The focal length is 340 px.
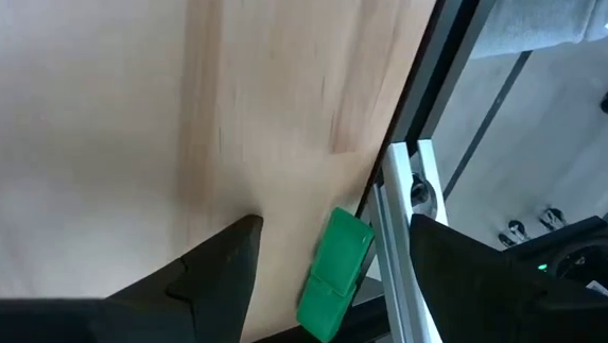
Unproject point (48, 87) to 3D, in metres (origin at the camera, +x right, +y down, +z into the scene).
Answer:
(-0.048, -0.016, 0.063)

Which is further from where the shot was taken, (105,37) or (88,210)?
(88,210)

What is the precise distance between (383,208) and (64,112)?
9.9 centimetres

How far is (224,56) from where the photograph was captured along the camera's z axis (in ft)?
0.240

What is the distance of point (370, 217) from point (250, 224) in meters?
0.052

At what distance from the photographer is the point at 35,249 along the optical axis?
0.084m

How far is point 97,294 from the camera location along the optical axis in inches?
4.02

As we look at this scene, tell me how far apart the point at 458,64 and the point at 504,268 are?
6.3 centimetres

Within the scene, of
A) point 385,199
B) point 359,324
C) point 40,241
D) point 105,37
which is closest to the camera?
point 105,37

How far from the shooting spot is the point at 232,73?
0.076 metres

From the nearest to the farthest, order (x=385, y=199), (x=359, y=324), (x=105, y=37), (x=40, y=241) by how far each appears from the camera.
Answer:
1. (x=105, y=37)
2. (x=40, y=241)
3. (x=385, y=199)
4. (x=359, y=324)

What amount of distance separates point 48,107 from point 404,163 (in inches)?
3.80

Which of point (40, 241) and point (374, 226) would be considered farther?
point (374, 226)

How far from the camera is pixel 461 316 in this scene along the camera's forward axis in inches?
3.05

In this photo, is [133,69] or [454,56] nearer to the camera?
[133,69]

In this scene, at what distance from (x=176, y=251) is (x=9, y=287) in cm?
4.1

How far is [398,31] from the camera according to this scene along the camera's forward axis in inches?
3.45

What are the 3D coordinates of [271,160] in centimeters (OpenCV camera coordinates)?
(-0.9, -0.3, 9.8)

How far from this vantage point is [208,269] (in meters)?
0.069

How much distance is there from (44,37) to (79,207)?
4.0cm

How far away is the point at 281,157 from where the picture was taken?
9.9cm

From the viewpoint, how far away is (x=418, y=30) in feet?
0.295

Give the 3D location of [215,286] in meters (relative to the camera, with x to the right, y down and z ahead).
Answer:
(-0.017, 0.022, 0.067)
